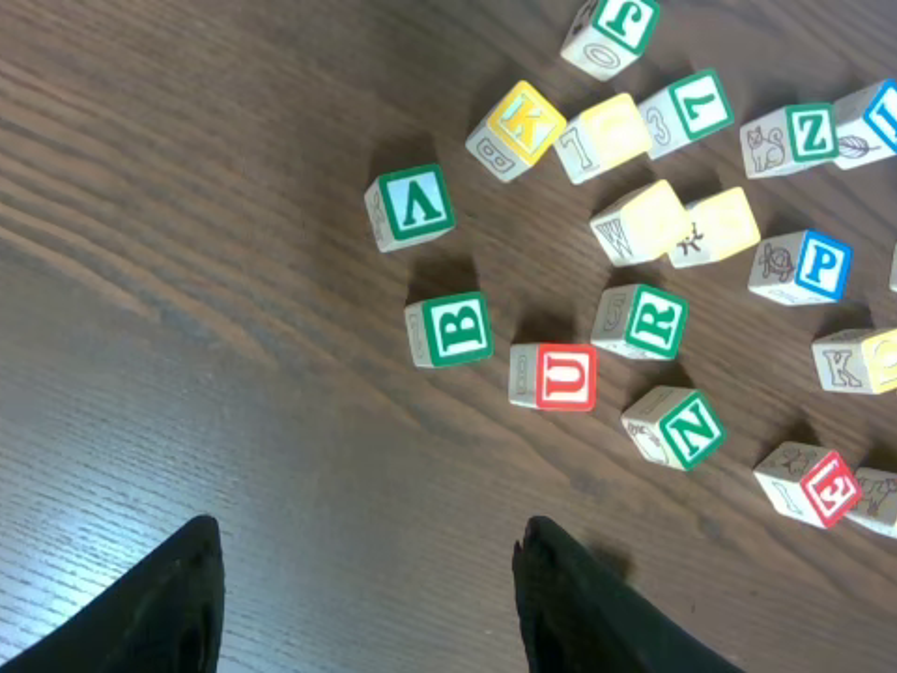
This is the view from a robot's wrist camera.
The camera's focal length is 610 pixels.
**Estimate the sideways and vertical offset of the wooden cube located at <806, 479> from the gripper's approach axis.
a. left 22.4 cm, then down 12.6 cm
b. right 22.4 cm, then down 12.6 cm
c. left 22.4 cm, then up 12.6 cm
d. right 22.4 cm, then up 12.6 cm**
b

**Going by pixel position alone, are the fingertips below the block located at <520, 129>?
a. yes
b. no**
a

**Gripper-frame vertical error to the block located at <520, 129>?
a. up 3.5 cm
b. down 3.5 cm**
a

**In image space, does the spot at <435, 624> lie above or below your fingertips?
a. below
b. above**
a

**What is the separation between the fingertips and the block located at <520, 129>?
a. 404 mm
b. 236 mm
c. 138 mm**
b

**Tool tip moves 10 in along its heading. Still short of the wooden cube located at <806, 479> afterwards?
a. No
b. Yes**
a

